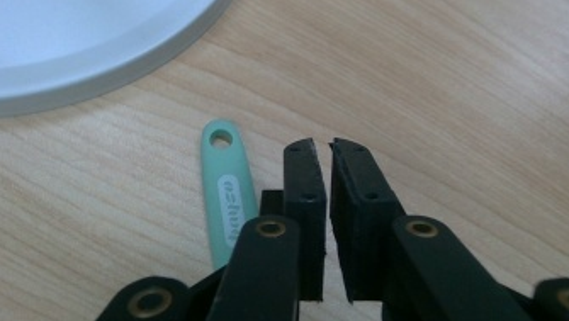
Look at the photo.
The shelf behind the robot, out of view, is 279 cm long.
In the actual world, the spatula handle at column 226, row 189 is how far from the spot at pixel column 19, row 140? 7.4 centimeters
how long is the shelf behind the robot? 279 cm
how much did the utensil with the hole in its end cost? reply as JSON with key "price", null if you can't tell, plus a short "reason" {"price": null, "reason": "the photo doesn't show what it cost"}
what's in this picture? A black two-fingered gripper is over a light wood-grain surface, with a teal handle that has a hole in its end beside it and part of a pale round object at the top left.
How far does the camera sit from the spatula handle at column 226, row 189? 12.6 centimeters
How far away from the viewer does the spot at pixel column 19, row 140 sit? 12.8 centimeters
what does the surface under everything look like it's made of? It looks like wood or a wood-grain laminate.
